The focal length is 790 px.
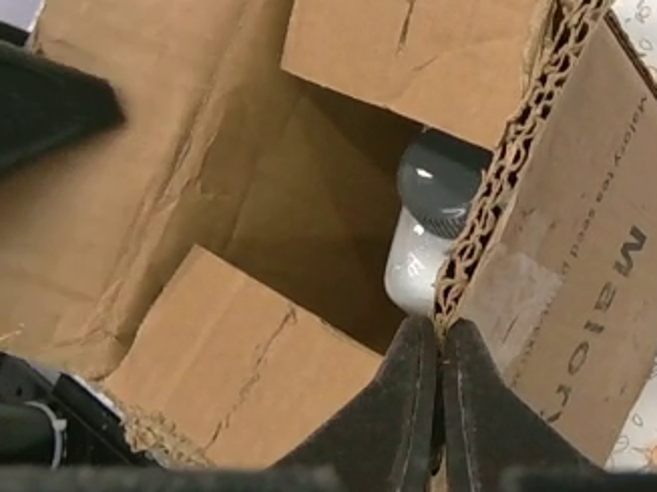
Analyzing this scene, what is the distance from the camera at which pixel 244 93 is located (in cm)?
24.3

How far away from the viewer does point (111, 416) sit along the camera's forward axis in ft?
1.85

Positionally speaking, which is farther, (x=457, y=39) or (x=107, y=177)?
(x=107, y=177)

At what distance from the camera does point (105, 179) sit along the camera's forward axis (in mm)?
237

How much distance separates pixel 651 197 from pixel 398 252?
8.9cm

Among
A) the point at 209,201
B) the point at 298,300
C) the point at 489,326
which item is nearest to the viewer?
the point at 489,326

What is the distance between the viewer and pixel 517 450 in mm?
83

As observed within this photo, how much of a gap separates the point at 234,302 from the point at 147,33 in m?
0.08

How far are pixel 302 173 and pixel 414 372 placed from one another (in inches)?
6.46

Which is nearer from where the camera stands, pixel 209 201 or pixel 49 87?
pixel 49 87

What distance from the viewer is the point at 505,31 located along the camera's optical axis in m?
0.20

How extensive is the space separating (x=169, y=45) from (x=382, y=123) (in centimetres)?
8.1

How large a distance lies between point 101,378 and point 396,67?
0.406ft

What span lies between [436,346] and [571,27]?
95 millimetres

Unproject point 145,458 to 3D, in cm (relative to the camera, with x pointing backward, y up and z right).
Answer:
(-53.8, -13.8, -11.7)

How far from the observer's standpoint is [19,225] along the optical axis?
0.786ft

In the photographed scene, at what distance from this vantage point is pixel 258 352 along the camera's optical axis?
0.736 ft

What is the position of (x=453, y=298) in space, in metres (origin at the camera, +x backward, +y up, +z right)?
(-0.172, -0.011, 0.027)

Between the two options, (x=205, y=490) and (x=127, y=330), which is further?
(x=127, y=330)

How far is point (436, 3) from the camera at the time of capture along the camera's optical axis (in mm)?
206

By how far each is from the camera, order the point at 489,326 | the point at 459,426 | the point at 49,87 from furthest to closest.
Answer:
1. the point at 49,87
2. the point at 489,326
3. the point at 459,426

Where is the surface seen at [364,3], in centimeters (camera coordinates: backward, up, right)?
(-21.9, 6.8, 1.0)

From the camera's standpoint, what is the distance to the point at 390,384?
0.11 meters
